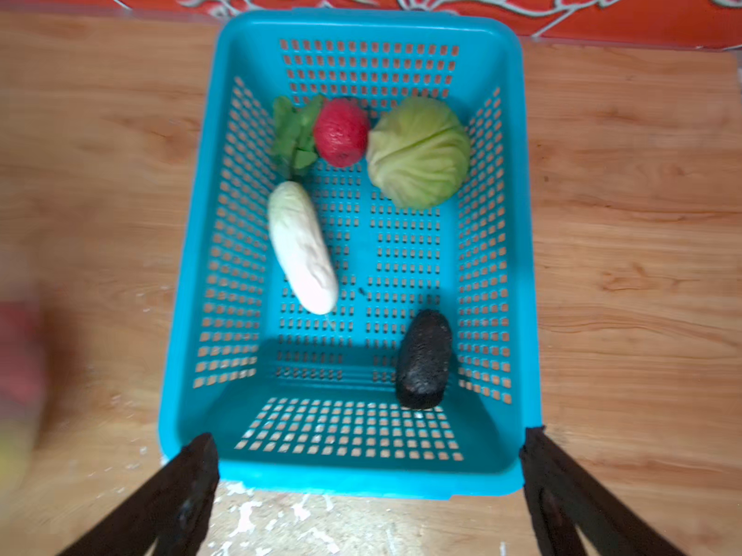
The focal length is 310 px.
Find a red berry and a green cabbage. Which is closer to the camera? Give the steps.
Red berry: pixel (342, 126), depth ≈ 30.9 cm
Green cabbage: pixel (419, 142), depth ≈ 27.4 cm
Comparison: 27.4 < 30.9
Closer to the camera: green cabbage
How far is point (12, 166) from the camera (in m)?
0.37
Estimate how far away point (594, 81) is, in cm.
38.0
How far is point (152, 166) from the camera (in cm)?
36.6
